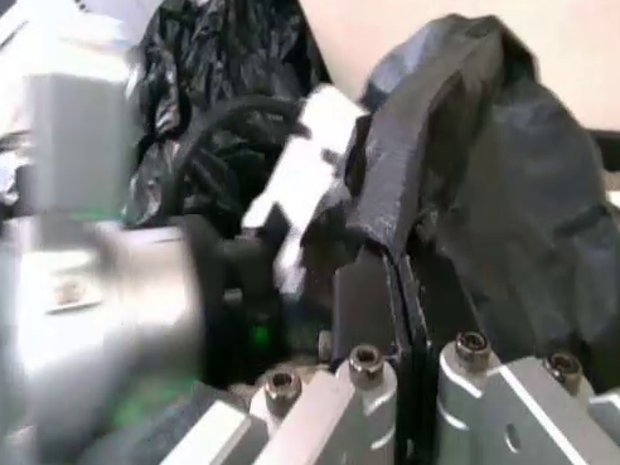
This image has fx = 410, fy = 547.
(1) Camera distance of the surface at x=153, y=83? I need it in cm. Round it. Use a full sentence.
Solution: From where the picture was taken, the surface at x=153, y=83 is about 87 cm away.
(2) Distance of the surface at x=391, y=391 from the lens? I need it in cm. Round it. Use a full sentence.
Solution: The surface at x=391, y=391 appears at a camera distance of 8 cm.
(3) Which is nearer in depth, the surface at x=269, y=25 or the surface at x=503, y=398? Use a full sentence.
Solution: Between the surface at x=269, y=25 and the surface at x=503, y=398, the one closer to the camera is the surface at x=503, y=398.
